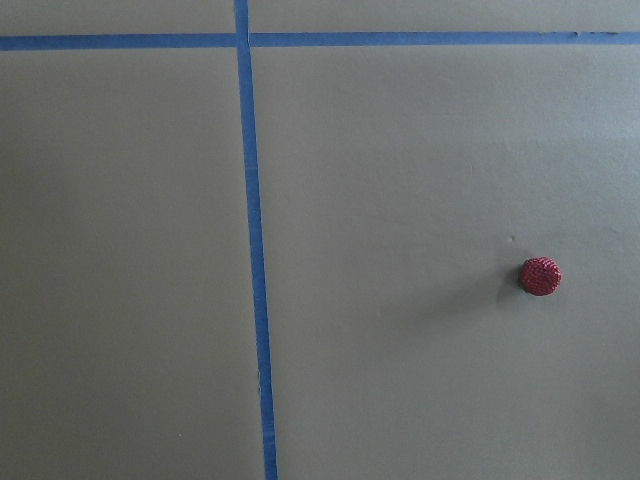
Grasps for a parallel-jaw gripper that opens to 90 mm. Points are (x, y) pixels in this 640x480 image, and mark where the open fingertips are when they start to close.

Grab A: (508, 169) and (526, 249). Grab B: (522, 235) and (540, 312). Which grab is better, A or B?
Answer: B

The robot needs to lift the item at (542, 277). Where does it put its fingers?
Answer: [[509, 295], [556, 256]]

